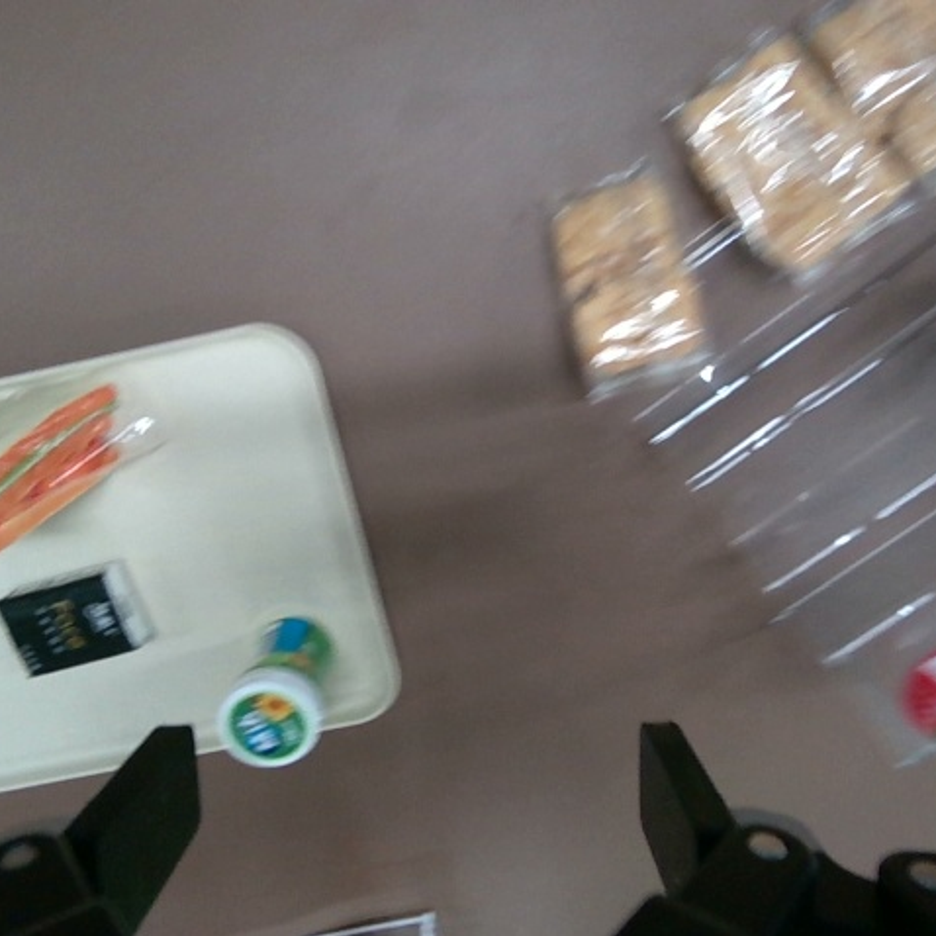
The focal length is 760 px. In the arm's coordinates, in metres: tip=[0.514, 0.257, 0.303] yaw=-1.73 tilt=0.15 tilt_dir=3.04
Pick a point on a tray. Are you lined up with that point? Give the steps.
Tray: pixel (230, 510)
Where the gripper would land: (453, 416)
Error right in the picture ~ -0.140 m
Error up in the picture ~ -0.055 m
Picture right, in the arm's axes = (cos(yaw), sin(yaw)) = (cos(-1.73), sin(-1.73)) = (-0.159, -0.987)
Picture up, in the arm's axes = (-sin(yaw), cos(yaw)) = (0.987, -0.159)
Move = error right * picture right + error up * picture up = -0.140 * (-0.159, -0.987) + (-0.055) * (0.987, -0.159) = (-0.032, 0.147) m
Target = tip + move = (0.514, 0.257) + (-0.032, 0.147) = (0.482, 0.404) m
Distance to move = sqrt((-0.032)**2 + 0.147**2) = 0.150 m
Lined up (within 0.02 m)? 0.150 >= 0.02, so no
